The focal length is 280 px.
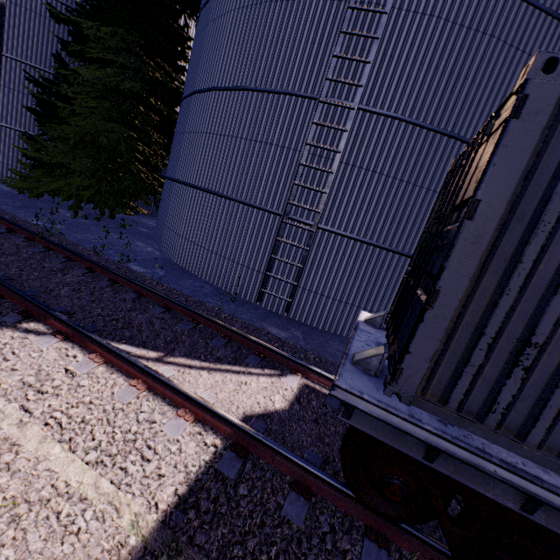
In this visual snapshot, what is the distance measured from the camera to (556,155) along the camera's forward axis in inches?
74.9

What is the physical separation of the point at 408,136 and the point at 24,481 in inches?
351

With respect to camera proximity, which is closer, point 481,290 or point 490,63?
point 481,290

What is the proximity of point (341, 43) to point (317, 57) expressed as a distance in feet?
2.38

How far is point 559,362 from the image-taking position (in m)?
2.01

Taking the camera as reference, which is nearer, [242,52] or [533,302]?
[533,302]

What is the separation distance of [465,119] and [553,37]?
2648 mm

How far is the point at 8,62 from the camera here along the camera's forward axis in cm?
1334

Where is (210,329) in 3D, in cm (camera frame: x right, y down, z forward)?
(-143, 101, 575)

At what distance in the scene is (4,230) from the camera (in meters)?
7.47

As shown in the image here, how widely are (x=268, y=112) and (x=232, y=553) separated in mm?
8920

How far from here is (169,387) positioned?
359 centimetres

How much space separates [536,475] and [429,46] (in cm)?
848

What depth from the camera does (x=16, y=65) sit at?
1343 cm

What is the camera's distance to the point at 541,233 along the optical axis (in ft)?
6.40

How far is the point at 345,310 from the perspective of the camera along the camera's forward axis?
8.10m

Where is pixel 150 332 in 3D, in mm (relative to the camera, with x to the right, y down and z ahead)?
(-2311, 926, 4980)

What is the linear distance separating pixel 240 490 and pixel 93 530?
1.23 meters

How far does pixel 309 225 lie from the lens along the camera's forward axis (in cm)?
780

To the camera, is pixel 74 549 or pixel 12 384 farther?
pixel 12 384

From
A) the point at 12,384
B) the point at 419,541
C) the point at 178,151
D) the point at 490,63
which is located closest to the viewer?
the point at 419,541

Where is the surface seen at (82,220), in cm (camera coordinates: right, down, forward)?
(-843, -252, 1197)

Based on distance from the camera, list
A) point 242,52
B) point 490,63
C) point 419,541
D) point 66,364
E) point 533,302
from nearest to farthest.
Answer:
point 533,302 → point 419,541 → point 66,364 → point 490,63 → point 242,52
